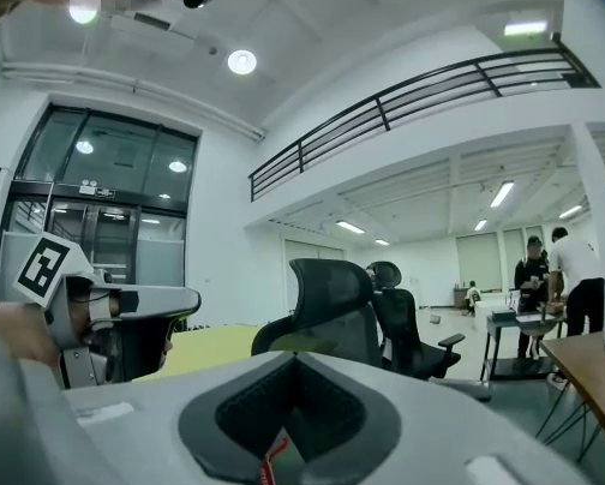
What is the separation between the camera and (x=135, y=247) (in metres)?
2.539

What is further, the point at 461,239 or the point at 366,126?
the point at 461,239

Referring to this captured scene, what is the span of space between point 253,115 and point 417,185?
384.2 cm

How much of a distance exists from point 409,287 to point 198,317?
6829 mm

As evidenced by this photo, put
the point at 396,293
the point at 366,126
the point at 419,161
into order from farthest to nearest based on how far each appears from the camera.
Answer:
the point at 366,126 → the point at 419,161 → the point at 396,293

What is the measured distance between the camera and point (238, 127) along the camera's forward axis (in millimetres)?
3974

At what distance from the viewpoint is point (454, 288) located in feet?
16.729

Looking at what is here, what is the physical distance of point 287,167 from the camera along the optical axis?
3.493 metres

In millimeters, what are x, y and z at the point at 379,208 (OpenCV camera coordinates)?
(1719, -782, 3882)

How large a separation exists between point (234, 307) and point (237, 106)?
448.2 cm

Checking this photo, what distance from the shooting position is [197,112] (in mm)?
3262

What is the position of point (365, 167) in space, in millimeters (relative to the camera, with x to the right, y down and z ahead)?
(802, -969, 2208)

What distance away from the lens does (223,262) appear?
11.654ft

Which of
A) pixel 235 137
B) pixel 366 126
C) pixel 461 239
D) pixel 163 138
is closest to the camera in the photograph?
pixel 366 126

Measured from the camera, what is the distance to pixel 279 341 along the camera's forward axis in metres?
0.333

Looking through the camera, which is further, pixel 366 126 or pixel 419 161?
pixel 366 126

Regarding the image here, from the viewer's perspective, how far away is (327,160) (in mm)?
2627

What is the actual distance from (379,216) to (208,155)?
13.982 ft

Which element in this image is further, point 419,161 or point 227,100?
point 227,100

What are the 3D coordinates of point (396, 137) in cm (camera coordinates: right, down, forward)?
(113.5, -129.2, 194.2)

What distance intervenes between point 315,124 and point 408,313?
355.8 centimetres

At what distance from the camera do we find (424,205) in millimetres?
3653

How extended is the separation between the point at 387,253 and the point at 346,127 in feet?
17.920
